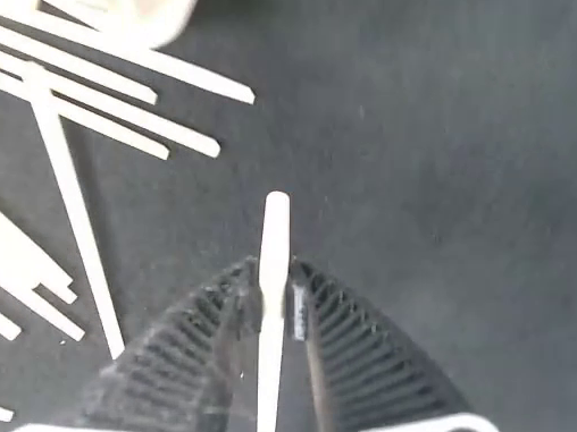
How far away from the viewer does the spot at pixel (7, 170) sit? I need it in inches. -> About 8.2 inches.
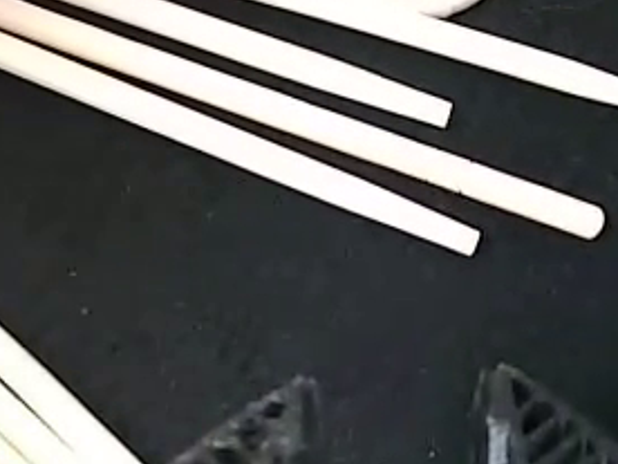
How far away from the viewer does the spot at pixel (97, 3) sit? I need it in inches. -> About 7.1 inches.
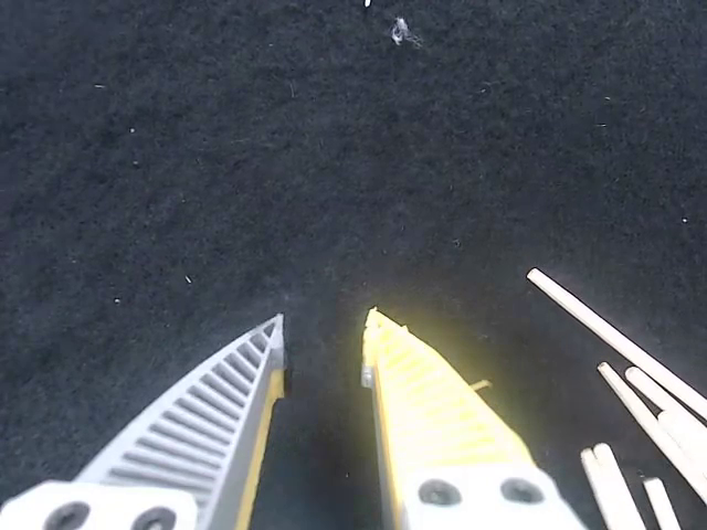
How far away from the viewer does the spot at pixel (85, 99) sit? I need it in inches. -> About 6.7 inches.
